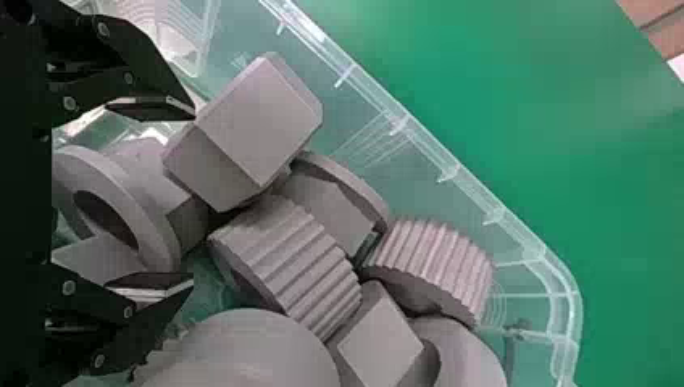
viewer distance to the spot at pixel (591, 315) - 48.1 cm
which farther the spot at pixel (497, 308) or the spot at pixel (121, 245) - The spot at pixel (497, 308)
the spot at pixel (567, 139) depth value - 57.0 cm
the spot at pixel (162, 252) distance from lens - 19.4 cm
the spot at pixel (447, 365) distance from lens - 24.1 cm
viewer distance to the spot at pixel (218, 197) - 19.7 cm
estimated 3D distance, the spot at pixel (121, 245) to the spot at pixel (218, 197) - 7.2 cm
